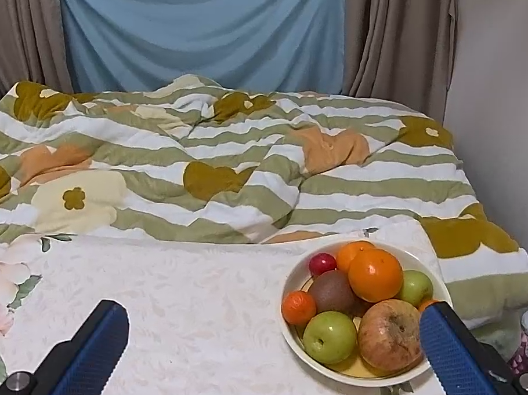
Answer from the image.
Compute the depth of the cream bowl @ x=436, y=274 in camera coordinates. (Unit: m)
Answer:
0.390 metres
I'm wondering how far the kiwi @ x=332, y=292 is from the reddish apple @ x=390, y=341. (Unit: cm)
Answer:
9.1 centimetres
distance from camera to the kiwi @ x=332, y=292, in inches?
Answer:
14.5 inches
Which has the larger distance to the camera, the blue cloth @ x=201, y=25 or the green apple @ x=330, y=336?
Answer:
the blue cloth
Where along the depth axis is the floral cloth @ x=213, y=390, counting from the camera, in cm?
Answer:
32.4 centimetres
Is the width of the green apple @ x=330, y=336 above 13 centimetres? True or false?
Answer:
false
